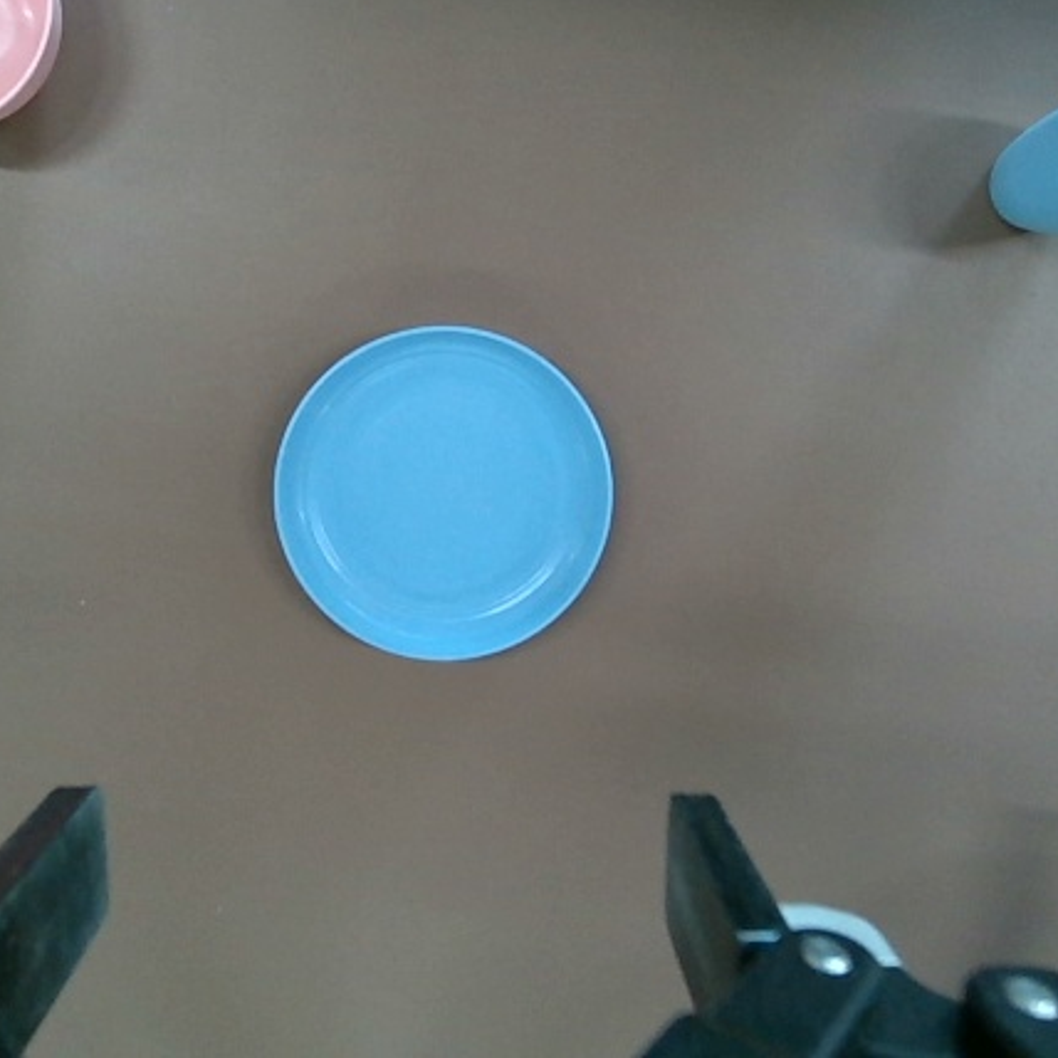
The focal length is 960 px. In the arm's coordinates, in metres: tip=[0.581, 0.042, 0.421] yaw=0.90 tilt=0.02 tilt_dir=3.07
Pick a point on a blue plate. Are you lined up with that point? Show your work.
Blue plate: pixel (441, 493)
Spot straight below the gripper: (442, 499)
Gap right in the picture ~ -0.001 m
Gap up in the picture ~ 0.003 m
Picture right, in the arm's axes = (cos(yaw), sin(yaw)) = (cos(0.90), sin(0.90)) = (0.622, 0.783)
Picture up, in the arm's axes = (-sin(yaw), cos(yaw)) = (-0.783, 0.622)
Move = gap right * picture right + gap up * picture up = -0.001 * (0.622, 0.783) + 0.003 * (-0.783, 0.622) = (-0.003, 0.001) m
Goal = tip + move = (0.581, 0.042) + (-0.003, 0.001) = (0.578, 0.043) m
Length of the move = sqrt((-0.003)**2 + 0.001**2) = 0.003 m
Lined up (within 0.02 m)? 0.003 < 0.02, so yes
